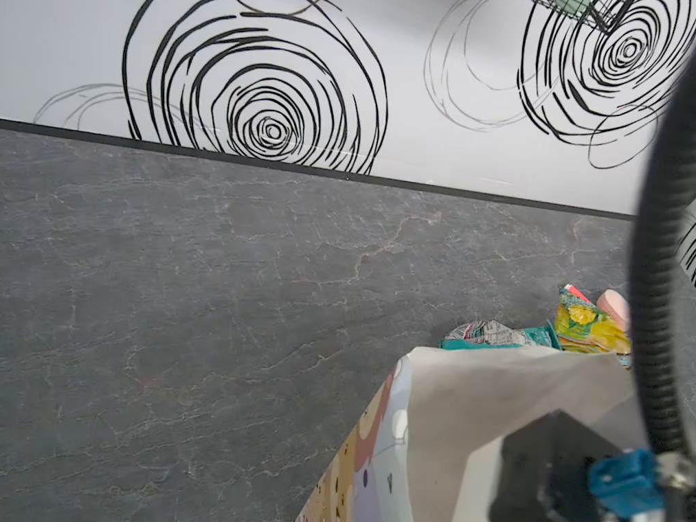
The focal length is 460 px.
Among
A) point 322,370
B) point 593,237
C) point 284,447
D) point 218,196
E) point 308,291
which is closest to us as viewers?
point 284,447

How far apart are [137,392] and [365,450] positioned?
0.288 meters

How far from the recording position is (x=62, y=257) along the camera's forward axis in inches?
18.59

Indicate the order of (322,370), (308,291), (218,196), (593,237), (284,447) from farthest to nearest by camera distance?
(593,237), (218,196), (308,291), (322,370), (284,447)

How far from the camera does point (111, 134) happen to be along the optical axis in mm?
622

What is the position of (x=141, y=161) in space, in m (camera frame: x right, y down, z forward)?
(-0.225, -0.101, 0.577)

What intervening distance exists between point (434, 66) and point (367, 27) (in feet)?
0.326

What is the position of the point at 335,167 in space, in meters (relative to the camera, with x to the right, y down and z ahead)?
(-0.012, -0.123, 0.698)

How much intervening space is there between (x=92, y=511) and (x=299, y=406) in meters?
0.164

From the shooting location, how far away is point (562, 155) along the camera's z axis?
735 mm

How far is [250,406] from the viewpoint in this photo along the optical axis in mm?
419

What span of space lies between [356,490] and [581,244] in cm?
66.1

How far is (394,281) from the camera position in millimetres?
558

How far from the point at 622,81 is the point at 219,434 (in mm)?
693

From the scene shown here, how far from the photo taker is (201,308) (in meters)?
0.472

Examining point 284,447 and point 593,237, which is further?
point 593,237

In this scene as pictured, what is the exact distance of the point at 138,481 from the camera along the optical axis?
0.364 meters

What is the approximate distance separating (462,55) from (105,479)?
57.4cm

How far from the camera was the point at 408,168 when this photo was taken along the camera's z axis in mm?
716

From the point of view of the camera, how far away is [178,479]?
0.371 m

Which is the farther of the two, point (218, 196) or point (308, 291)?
point (218, 196)

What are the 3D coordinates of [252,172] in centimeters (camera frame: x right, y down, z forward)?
(-11.2, -10.0, 61.3)
